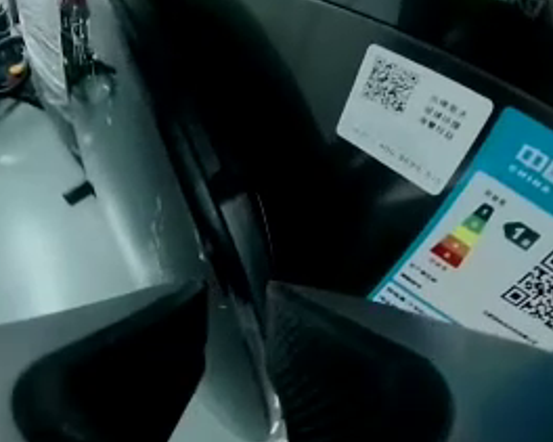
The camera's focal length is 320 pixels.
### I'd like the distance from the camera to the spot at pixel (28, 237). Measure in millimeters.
Approx. 729 mm

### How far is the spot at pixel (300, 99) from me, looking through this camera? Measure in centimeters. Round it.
Approx. 11 cm

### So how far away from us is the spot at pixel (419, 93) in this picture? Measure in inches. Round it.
Approx. 3 in

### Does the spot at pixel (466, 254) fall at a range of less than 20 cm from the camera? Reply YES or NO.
YES

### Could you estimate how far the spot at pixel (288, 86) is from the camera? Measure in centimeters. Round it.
Approx. 11 cm

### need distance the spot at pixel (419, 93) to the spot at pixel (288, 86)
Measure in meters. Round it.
Approx. 0.05 m

